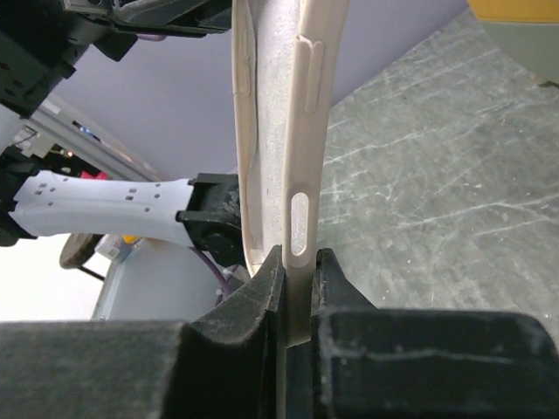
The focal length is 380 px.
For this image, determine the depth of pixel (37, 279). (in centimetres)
230.3 centimetres.
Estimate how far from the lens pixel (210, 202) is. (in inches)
16.2 inches.
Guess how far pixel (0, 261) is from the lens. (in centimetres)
227.9 centimetres.
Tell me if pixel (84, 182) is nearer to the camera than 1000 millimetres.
Yes.
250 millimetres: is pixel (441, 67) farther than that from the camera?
Yes.
